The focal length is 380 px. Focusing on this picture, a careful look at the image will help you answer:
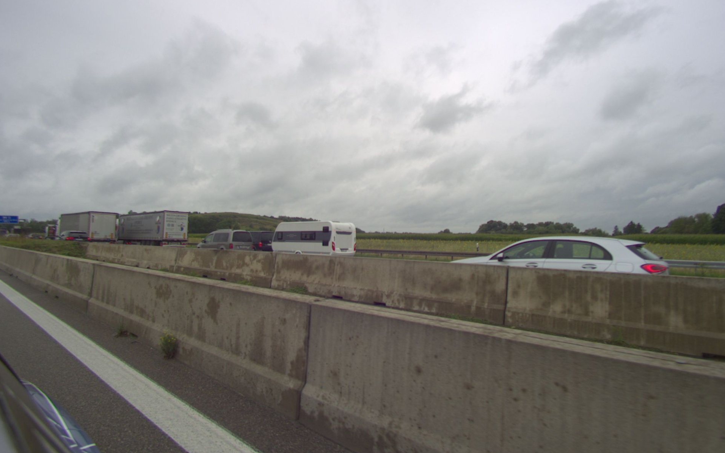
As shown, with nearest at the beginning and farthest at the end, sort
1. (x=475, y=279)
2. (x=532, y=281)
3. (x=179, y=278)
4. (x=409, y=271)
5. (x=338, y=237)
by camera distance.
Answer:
(x=532, y=281)
(x=475, y=279)
(x=409, y=271)
(x=179, y=278)
(x=338, y=237)

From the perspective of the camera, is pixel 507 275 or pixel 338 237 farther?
pixel 338 237

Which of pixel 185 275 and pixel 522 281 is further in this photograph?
pixel 185 275

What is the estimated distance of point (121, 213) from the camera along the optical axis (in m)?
41.2

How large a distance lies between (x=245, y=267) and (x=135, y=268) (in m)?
8.46

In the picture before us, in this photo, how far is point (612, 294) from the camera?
196 inches

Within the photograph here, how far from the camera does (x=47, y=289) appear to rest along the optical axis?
29.0 feet

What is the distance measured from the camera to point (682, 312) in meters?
4.49

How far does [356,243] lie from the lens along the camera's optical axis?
23.9 m

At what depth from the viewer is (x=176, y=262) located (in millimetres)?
13652

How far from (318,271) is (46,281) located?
6.82m

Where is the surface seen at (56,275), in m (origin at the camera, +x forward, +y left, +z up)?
(8.73, 7.14, -1.11)

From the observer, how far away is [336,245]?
78.2ft

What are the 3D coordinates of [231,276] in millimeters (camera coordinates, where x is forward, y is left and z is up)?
(11012, 3844, -1419)

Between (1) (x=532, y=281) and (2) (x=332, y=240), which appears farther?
(2) (x=332, y=240)

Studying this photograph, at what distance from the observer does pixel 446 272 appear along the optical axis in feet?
21.7

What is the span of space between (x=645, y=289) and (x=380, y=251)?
933 inches

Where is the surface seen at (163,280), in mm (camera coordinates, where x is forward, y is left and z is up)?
(12068, 6410, -1683)

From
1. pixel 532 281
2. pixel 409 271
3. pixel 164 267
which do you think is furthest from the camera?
pixel 164 267

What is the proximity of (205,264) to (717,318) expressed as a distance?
1206cm

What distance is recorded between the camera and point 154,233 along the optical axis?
39.3 meters

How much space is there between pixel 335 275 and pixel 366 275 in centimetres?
88

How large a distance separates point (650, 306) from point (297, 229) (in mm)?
21813
